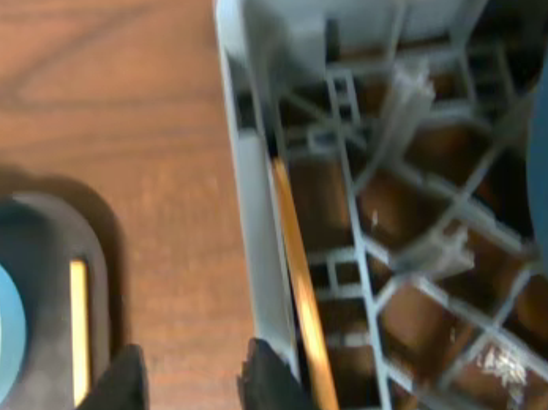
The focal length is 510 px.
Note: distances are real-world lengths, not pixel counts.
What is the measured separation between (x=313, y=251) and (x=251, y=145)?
0.096 meters

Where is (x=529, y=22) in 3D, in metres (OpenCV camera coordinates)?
(0.106, -0.077, 0.236)

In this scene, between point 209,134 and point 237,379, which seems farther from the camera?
point 209,134

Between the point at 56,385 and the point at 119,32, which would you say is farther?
the point at 119,32

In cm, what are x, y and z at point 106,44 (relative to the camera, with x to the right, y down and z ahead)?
(-9.6, -9.2, 28.1)

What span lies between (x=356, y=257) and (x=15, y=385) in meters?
0.179

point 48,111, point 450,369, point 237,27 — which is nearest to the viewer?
point 237,27

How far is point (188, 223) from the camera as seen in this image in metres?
0.257

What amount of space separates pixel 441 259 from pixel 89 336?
0.555 feet

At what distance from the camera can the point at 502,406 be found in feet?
0.766

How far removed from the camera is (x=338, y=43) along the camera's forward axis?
23.7cm

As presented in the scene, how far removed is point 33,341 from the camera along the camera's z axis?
0.808 feet

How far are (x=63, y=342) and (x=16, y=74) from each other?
15.9 centimetres

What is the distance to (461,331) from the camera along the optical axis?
0.238m

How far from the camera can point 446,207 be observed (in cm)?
23.9

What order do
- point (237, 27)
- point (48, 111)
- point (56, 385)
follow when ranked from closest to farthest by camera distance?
point (237, 27) → point (56, 385) → point (48, 111)

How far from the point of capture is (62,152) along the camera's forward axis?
270 mm

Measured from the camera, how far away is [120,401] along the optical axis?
0.068 meters

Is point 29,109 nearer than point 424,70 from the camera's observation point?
No

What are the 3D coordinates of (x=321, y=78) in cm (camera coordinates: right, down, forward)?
(2.1, -6.0, 25.0)

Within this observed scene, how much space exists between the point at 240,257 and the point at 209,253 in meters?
0.016

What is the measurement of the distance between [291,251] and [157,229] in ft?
0.365

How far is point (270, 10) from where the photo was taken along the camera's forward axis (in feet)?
0.632
